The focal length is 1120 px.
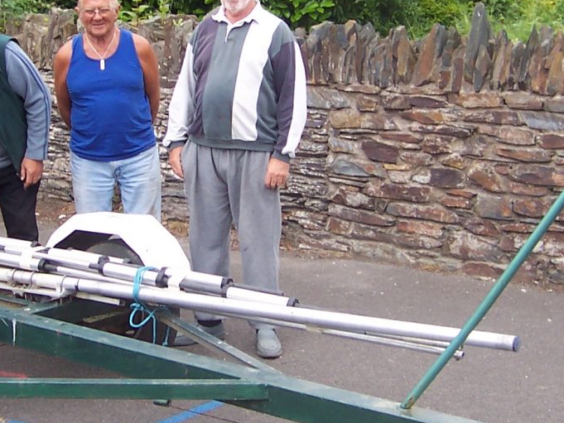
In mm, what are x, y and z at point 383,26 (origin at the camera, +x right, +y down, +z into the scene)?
(1089, -1990, 12026)

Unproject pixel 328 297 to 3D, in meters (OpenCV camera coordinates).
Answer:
(0.31, 0.58, 7.64)

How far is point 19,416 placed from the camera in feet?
17.9

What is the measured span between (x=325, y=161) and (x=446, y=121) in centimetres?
106

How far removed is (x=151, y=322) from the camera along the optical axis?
537cm

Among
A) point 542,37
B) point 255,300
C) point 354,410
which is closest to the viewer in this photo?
point 354,410

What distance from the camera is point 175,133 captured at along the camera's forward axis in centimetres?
635

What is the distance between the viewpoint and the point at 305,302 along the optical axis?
752cm

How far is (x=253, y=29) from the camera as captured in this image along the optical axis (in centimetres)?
599

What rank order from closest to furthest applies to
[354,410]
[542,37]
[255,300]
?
1. [354,410]
2. [255,300]
3. [542,37]

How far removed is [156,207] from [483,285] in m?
2.66

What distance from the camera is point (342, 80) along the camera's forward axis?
8427 millimetres

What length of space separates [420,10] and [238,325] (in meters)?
6.74

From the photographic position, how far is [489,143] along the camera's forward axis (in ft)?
25.9

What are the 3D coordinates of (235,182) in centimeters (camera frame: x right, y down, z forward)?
(-25, -16, 615)

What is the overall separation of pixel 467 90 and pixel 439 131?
36 cm

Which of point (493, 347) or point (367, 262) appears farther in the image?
point (367, 262)

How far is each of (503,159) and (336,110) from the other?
1.36 metres

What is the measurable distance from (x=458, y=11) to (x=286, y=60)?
7.31m

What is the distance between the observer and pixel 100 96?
20.1 feet

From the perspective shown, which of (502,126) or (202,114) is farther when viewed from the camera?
(502,126)

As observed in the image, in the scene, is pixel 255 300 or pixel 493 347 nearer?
pixel 493 347

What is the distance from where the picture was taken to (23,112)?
616cm
